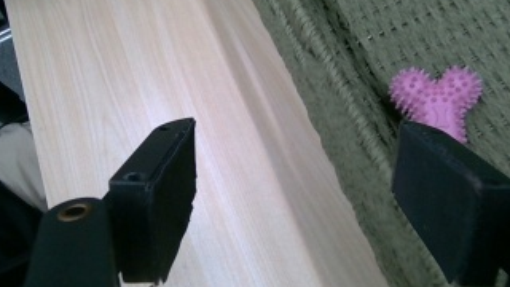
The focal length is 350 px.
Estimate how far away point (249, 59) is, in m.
0.298
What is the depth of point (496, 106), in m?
0.248
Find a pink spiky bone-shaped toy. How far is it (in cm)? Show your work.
Position in the image: (435, 102)
Endpoints: (391, 83), (470, 107)
Size in pixels = sqrt((470 - 391)^2 + (107 - 83)^2) = 83 px
Physical size: about 5.3 cm
Depth = focal length * physical size / size in pixels = 350 * 5.3 / 83 = 22.3 cm
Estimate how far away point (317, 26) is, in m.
0.291
